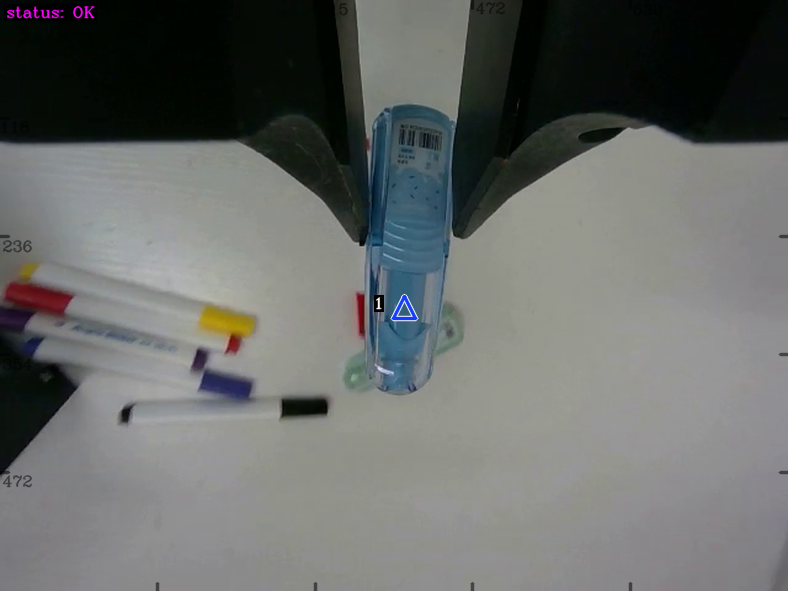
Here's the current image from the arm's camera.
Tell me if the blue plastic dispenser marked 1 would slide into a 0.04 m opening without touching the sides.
yes
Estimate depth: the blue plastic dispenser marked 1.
The estimated depth of the blue plastic dispenser marked 1 from the camera is 0.151 m.
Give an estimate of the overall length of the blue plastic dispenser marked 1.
The estimate for the length of the blue plastic dispenser marked 1 is 0.090 m.
